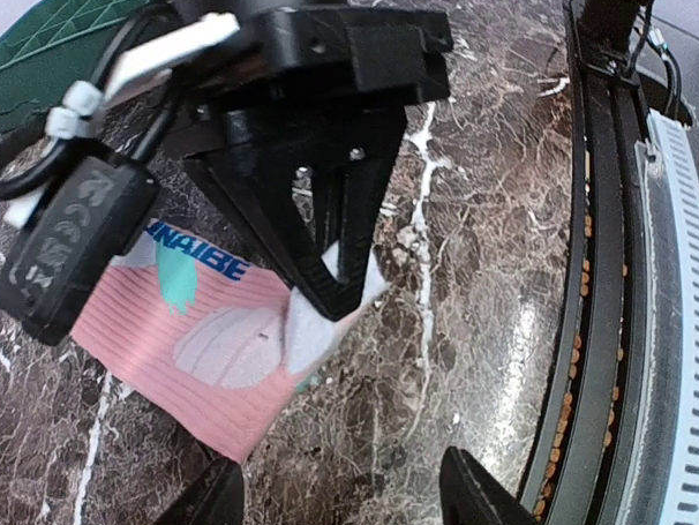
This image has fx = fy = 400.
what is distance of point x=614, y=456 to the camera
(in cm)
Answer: ~16 cm.
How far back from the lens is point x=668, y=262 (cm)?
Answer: ~21 cm.
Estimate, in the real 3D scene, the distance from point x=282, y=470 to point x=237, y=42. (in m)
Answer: ~0.17 m.
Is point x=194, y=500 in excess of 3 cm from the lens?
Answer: Yes.
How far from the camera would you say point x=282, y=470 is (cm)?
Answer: ~16 cm.
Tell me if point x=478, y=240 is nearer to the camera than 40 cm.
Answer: Yes.
